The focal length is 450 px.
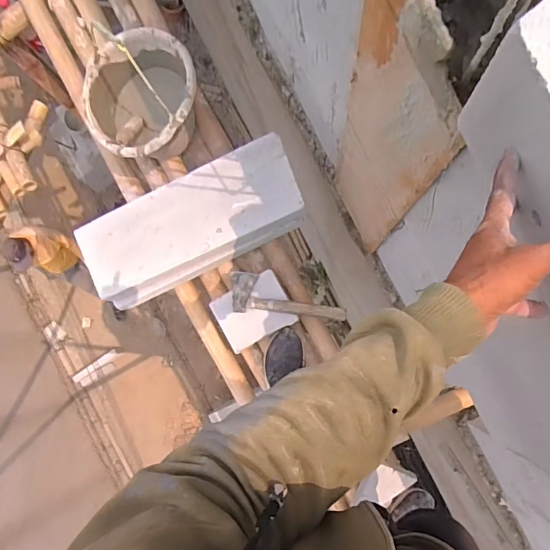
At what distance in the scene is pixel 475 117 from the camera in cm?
51.2

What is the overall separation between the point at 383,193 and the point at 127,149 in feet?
2.155

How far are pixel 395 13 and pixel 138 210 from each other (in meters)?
0.821

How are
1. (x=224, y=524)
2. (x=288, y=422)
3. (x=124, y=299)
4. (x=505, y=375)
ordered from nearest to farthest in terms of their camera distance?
(x=224, y=524) < (x=288, y=422) < (x=505, y=375) < (x=124, y=299)

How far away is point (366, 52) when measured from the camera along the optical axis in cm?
78.5

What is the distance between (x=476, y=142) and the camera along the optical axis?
54.5 cm

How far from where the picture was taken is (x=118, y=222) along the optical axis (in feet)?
4.116

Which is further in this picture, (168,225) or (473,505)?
(473,505)

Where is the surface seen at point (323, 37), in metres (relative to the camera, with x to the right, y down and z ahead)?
(0.093, -0.436, 1.005)

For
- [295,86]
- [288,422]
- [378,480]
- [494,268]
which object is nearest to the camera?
[288,422]

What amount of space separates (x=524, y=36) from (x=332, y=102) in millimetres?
799

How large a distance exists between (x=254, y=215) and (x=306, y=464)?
0.961m

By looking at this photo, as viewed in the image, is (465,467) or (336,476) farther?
(465,467)

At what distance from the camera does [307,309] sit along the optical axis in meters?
1.215

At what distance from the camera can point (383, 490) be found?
1.158m

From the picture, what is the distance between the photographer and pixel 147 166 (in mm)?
1436

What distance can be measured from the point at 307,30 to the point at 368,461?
992 mm

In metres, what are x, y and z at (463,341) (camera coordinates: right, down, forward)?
(0.155, 0.059, 0.368)

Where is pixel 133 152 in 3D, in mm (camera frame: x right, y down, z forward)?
(-365, -291, 1257)

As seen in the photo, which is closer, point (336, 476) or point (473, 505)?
point (336, 476)

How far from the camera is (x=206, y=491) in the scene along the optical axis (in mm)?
251

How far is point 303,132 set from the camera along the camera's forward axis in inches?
60.11

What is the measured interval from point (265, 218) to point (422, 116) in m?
0.579
